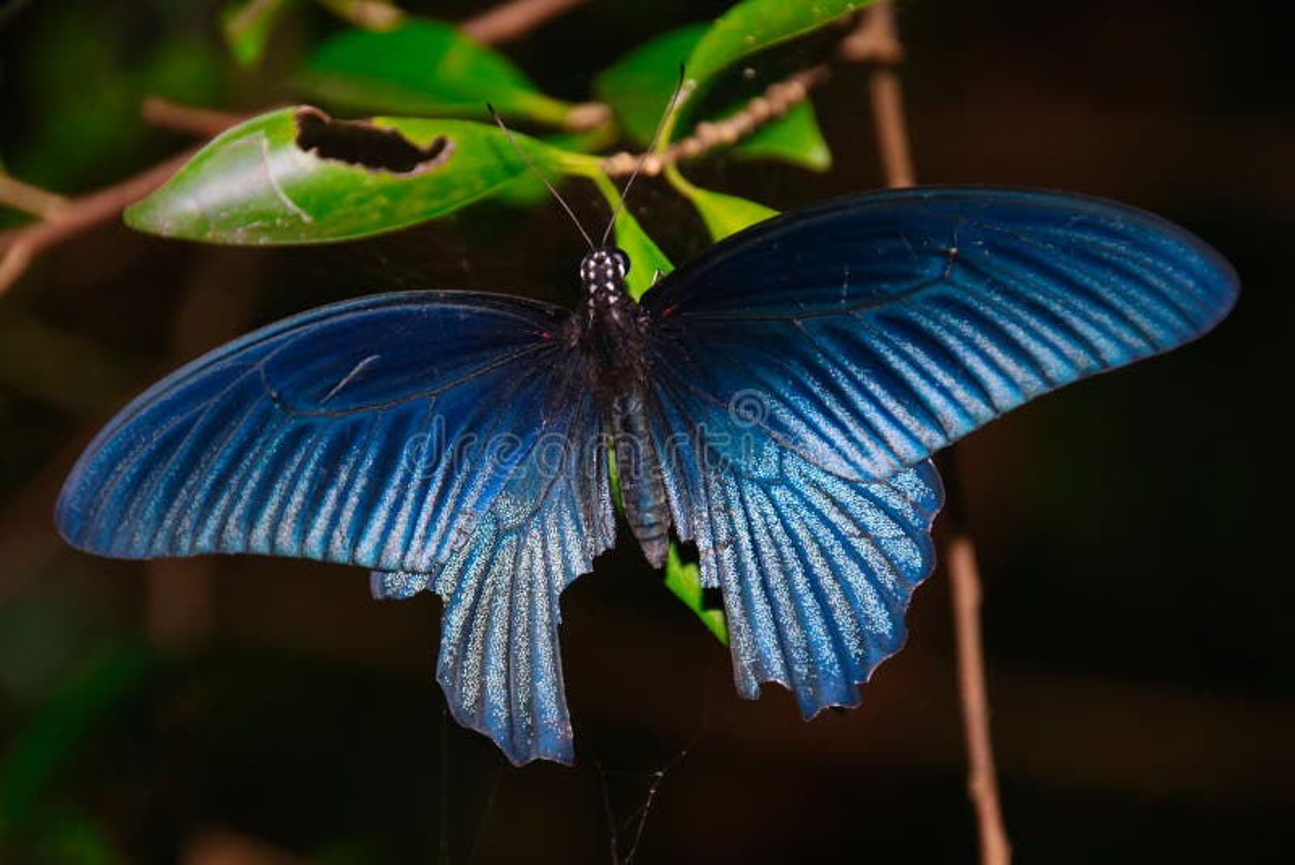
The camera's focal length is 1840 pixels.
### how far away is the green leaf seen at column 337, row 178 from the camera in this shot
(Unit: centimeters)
Approximately 20.4 cm.

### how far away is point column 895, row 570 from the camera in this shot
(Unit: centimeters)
Approximately 19.6 cm.

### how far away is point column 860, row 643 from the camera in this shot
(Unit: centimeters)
Approximately 19.6 cm.

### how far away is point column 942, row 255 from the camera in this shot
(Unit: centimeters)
Approximately 18.7 cm.

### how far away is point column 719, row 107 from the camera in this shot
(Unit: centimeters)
Approximately 22.7 cm.

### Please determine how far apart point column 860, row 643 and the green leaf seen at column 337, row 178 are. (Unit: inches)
I get 3.0 in.

